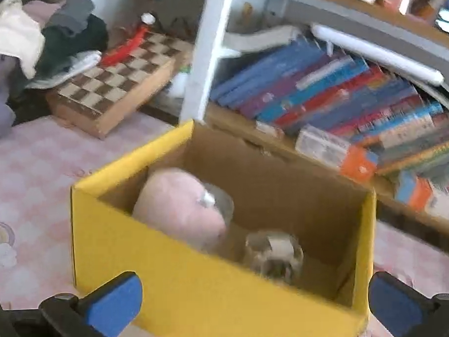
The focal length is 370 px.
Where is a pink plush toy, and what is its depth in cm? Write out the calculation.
Position in the image: (173, 203)
Opposite edges: (144, 187), (226, 228)
Apparent size = √((226 - 144)² + (228 - 187)²) = 92 px
True size ≈ 8.6 cm
Distance from the camera = focal length · true size / apparent size = 370 · 8.6 / 92 = 34.6 cm
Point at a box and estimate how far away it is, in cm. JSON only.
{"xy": [247, 323], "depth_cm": 25.8}
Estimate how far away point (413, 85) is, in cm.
59.4
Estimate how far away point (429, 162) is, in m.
0.624
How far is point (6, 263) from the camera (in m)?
0.312
